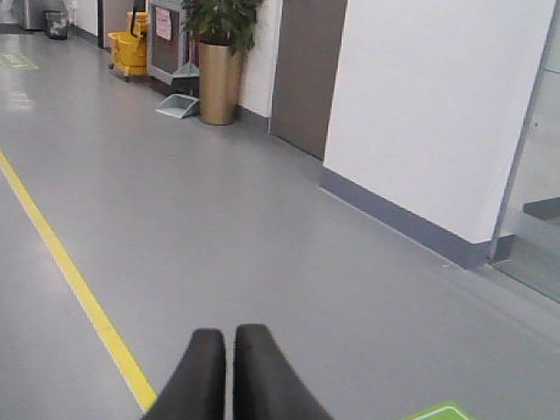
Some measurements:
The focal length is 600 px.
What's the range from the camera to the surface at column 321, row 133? About 353.6 cm from the camera.
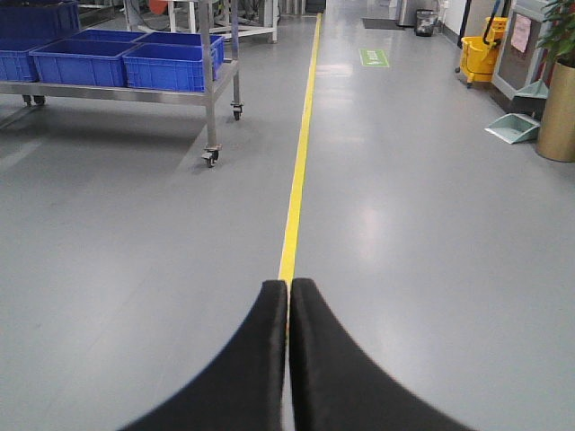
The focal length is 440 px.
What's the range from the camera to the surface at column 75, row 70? About 226.1 cm from the camera.
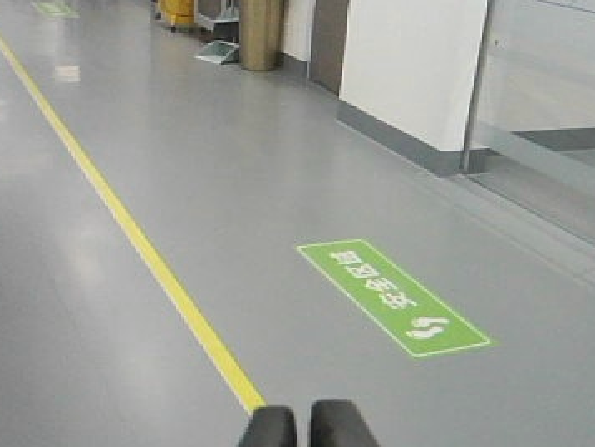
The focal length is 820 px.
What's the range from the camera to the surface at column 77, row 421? About 174.2 cm from the camera.
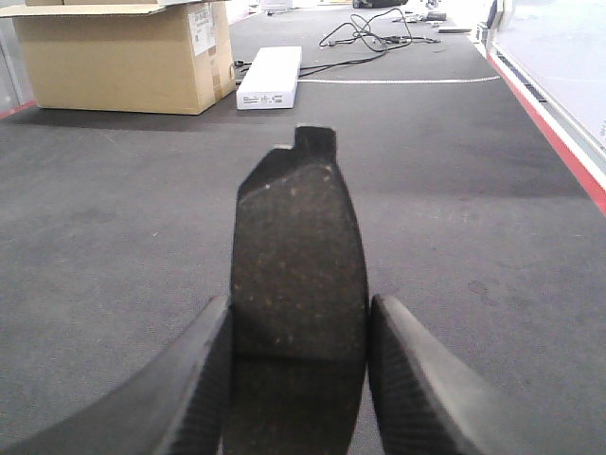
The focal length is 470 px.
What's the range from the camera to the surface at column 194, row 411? About 7.5 cm from the camera.
